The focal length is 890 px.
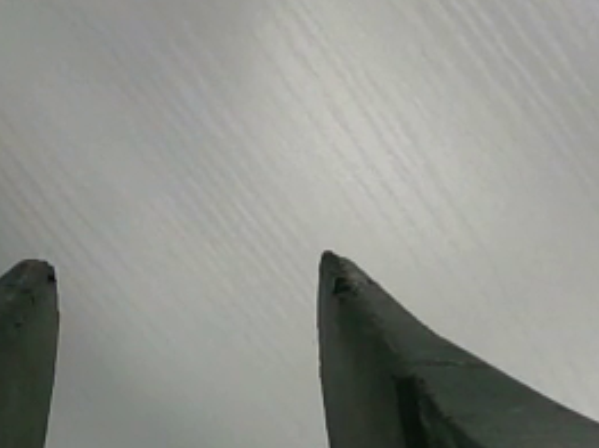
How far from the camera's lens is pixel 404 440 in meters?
0.09

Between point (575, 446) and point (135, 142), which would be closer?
point (575, 446)

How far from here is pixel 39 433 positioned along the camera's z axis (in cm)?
13.1

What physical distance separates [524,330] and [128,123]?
0.420ft

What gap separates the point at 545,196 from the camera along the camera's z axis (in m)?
0.25

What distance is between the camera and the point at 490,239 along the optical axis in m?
0.26

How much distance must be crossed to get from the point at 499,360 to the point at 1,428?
190 millimetres

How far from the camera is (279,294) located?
252 mm

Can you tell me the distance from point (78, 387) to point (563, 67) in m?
0.16

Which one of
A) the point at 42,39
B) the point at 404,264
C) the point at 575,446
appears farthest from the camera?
the point at 404,264

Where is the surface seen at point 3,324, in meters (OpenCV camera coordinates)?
(-0.037, 0.012, 0.108)

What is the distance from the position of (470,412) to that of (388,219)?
16.2 cm

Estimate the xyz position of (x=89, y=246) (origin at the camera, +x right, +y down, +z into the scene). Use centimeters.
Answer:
(-5.7, 0.6, 23.8)

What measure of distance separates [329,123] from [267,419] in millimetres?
91

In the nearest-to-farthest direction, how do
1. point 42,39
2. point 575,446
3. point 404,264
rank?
point 575,446, point 42,39, point 404,264

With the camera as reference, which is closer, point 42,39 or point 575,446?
point 575,446

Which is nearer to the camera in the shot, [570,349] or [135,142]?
[135,142]

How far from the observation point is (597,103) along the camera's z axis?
0.24 m

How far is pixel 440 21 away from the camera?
22.9 cm

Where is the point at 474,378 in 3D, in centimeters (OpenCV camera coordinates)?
(1.8, 1.6, 9.8)

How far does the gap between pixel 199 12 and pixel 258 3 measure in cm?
1.5

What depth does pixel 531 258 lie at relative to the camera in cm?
25.9

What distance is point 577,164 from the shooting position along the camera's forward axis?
0.820 ft
